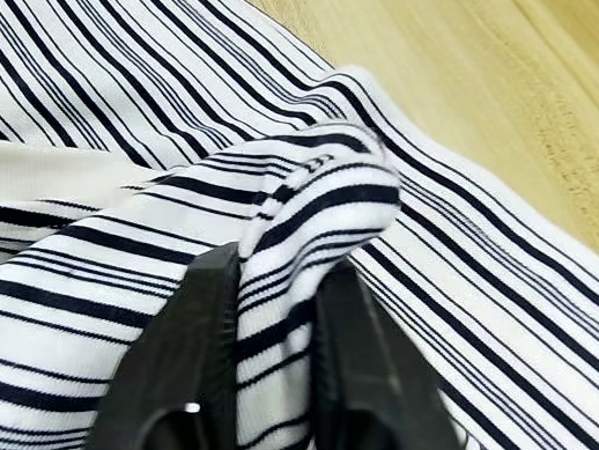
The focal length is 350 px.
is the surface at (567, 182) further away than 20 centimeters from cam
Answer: Nope
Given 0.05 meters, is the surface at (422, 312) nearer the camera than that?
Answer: Nope
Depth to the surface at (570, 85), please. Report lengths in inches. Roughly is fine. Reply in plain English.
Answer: In camera coordinates, the surface at (570, 85) has a depth of 6 inches.
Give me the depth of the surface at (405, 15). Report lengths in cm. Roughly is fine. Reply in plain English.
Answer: The camera sees the surface at (405, 15) at a depth of 16 centimeters.
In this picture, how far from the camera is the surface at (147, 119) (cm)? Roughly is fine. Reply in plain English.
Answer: Looking through the camera, the surface at (147, 119) is about 13 centimeters away.
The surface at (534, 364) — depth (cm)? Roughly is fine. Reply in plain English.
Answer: The distance from the camera to the surface at (534, 364) is 11 centimeters.
